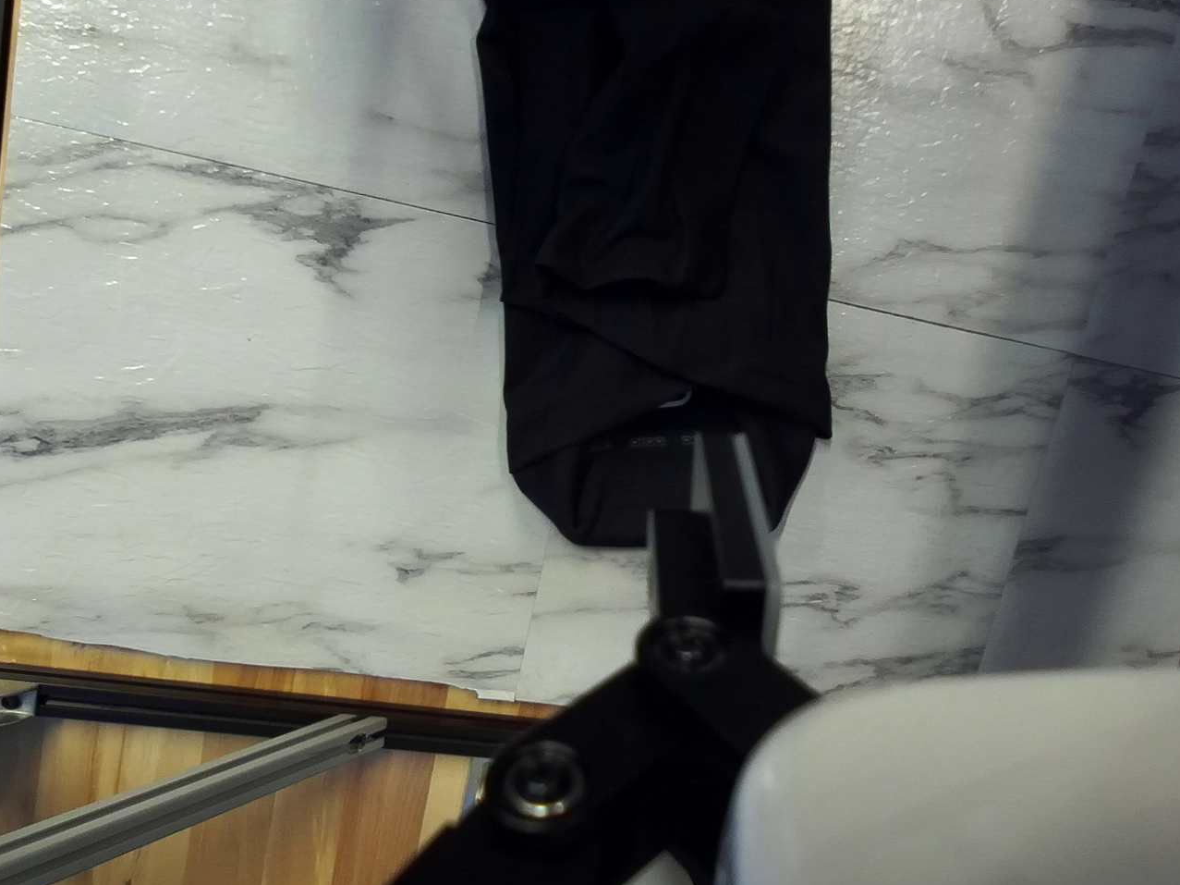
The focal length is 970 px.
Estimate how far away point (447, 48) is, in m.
0.504
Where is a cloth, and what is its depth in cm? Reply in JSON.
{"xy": [652, 47], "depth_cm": 47.8}
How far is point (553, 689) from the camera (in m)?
0.602
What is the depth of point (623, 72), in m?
0.482
